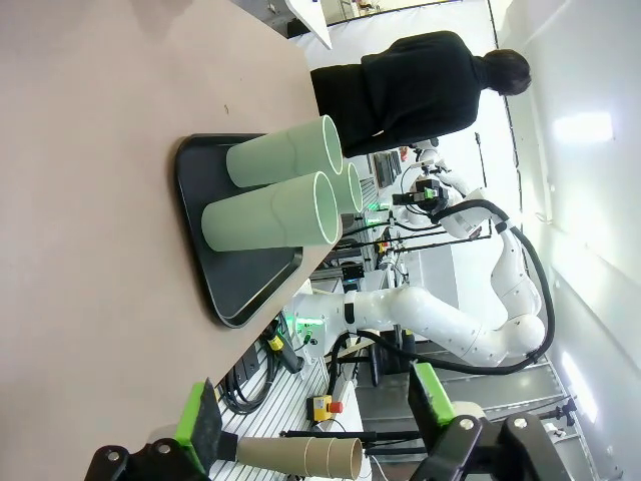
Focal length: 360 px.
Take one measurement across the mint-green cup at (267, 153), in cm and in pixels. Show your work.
Physical span ≈ 16.9 cm
Endpoints: (227, 160), (340, 143)
Span in the image = √((340 - 227)² + (160 - 143)²) = 114 px
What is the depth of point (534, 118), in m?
3.27
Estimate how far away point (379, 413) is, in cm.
366.0
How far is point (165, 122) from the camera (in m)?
0.39
